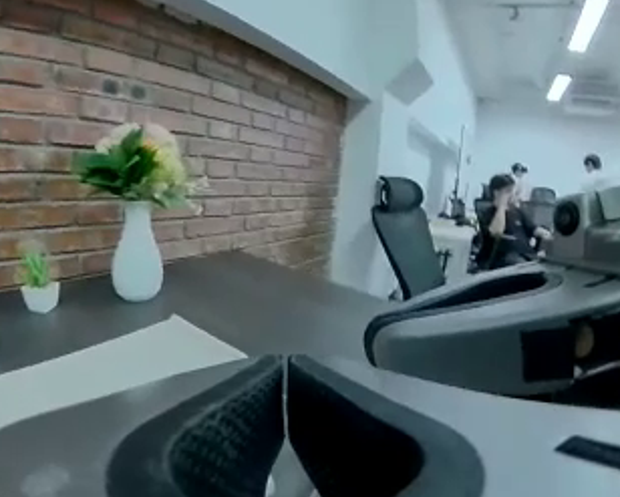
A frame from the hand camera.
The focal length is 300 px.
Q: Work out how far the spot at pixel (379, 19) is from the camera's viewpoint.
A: The camera sees the spot at pixel (379, 19) at a depth of 125.4 centimeters.
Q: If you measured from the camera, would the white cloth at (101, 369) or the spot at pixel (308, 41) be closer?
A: For the white cloth at (101, 369) versus the spot at pixel (308, 41), closer to the camera is the white cloth at (101, 369).
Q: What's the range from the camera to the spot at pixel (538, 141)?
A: The distance between the lens and the spot at pixel (538, 141) is 400.8 centimeters.
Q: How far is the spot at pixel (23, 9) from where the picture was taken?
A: The spot at pixel (23, 9) is at a depth of 32.4 centimeters.
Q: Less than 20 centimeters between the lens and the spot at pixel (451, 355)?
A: yep
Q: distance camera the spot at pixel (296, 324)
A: Measured from the camera, the spot at pixel (296, 324) is 58.0 centimeters away.
